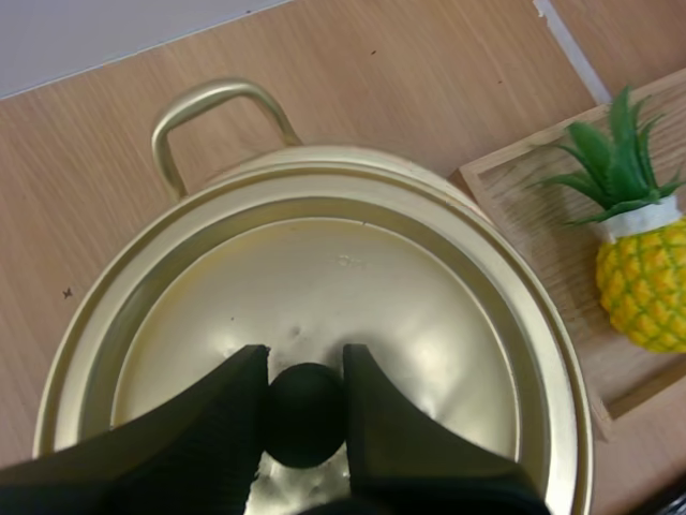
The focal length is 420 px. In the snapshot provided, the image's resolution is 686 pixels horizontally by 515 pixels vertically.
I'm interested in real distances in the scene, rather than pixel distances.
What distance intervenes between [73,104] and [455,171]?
0.721 ft

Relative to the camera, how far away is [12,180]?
0.223 m

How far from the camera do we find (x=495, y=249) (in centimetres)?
15.0

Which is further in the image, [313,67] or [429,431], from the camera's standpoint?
[313,67]

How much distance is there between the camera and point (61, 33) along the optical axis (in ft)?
0.778

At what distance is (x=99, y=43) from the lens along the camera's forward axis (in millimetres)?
240

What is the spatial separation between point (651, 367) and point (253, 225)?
0.235m

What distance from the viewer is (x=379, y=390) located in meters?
0.093

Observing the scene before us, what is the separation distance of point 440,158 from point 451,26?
9.5 cm

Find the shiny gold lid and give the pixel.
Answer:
(323, 279)

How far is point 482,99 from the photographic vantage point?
26.5 centimetres

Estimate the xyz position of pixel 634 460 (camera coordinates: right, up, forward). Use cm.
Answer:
(16.0, -11.5, 23.3)

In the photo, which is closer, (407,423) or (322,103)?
(407,423)

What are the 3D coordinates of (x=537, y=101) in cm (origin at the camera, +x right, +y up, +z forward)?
(12.2, 10.1, 27.0)

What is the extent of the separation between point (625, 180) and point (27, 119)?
317 millimetres

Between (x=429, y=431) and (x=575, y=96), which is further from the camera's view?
(x=575, y=96)

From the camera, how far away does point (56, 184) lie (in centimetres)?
22.5

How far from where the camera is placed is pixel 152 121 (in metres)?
0.238
